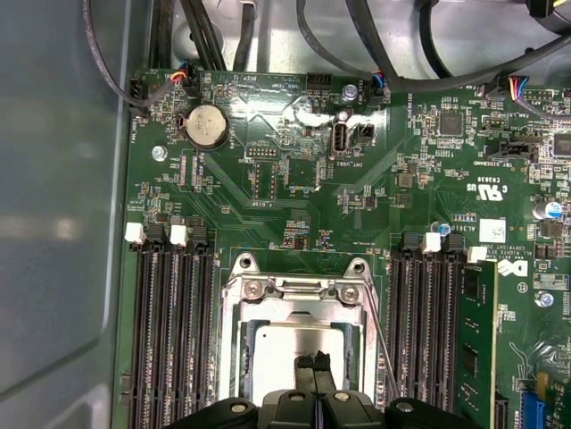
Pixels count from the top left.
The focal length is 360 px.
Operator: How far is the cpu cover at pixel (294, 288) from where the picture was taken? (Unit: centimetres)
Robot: 16.9 centimetres from the camera.
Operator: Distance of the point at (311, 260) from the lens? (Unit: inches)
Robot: About 6.9 inches.
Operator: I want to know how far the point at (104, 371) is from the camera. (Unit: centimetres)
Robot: The depth is 16.8 centimetres.
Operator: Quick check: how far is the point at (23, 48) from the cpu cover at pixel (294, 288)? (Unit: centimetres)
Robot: Just about 13.6 centimetres.
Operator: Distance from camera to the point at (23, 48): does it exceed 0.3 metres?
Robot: No.
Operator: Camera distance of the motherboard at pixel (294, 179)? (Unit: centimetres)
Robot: Its depth is about 17.7 centimetres.
